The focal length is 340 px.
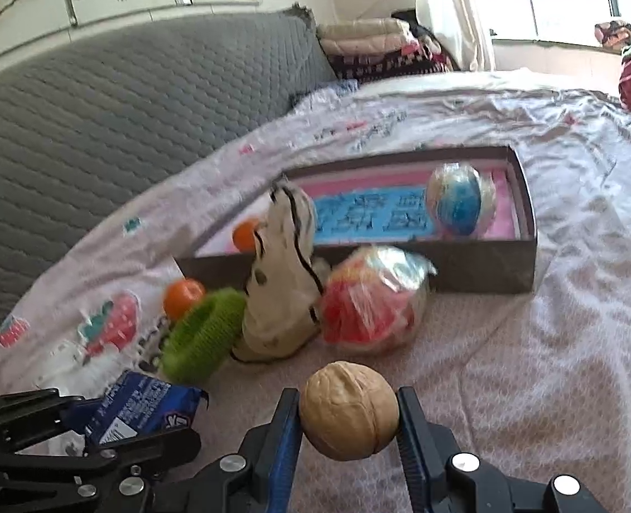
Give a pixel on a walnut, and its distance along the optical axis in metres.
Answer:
(348, 411), 0.093 metres

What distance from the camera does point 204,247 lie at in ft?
1.150

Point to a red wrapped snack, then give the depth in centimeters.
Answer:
(374, 302), 14.9 centimeters

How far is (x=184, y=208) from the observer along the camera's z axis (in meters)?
0.522

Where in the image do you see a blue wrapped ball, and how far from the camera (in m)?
(457, 201), 0.212 m

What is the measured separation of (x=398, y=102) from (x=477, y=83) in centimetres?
50.1

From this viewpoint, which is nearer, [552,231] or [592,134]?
[552,231]

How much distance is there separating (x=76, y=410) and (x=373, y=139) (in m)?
0.572

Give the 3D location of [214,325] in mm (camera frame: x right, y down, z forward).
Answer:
(-59, 39, 191)

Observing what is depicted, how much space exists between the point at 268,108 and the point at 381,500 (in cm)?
142.1

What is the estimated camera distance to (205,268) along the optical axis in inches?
11.71

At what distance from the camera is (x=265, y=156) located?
67.2cm

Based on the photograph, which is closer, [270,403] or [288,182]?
[270,403]

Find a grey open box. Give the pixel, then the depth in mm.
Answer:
(482, 268), 189 mm

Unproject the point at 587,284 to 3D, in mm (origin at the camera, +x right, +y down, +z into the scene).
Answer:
(174, 11, 169)

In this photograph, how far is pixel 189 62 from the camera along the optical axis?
3.289 ft

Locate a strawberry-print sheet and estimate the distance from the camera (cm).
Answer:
(605, 310), 14.6 cm

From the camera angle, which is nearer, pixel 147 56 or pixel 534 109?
pixel 534 109

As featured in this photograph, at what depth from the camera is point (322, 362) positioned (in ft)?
0.605

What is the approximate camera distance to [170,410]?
0.137 meters

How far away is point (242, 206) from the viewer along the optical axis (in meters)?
0.409

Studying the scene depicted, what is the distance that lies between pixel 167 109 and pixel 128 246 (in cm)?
63.2

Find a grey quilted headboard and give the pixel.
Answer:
[75,132]
